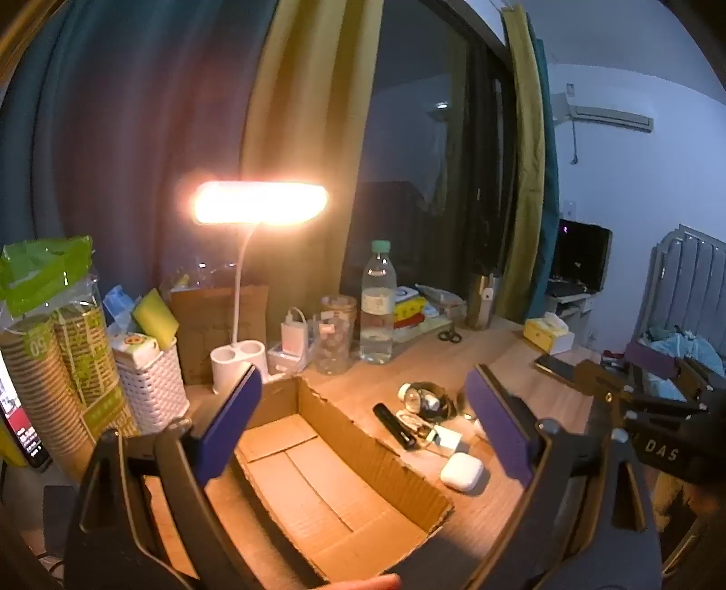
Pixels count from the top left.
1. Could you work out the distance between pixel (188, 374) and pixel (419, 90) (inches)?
About 49.8 in.
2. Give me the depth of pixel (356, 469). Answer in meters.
About 0.275 m.
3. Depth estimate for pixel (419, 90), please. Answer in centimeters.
About 93.7 cm.
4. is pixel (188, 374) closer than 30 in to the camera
Yes.
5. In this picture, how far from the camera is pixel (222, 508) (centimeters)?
About 19.9 cm.
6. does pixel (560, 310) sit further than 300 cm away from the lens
No.
